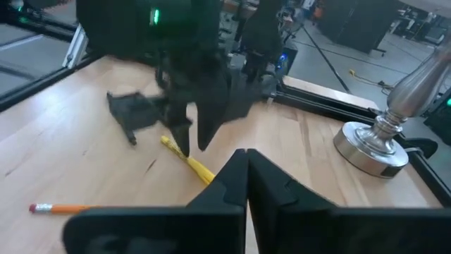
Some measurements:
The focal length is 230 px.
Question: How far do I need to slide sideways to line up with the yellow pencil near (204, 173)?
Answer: left 39 mm

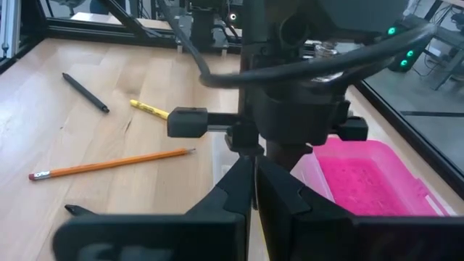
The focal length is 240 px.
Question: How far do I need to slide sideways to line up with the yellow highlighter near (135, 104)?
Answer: left 168 mm

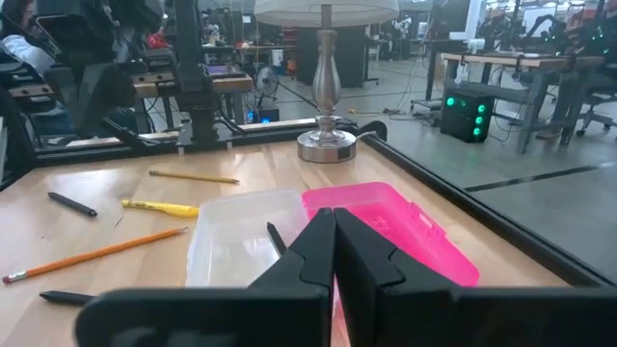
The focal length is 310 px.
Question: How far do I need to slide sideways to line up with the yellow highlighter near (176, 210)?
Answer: left 203 mm

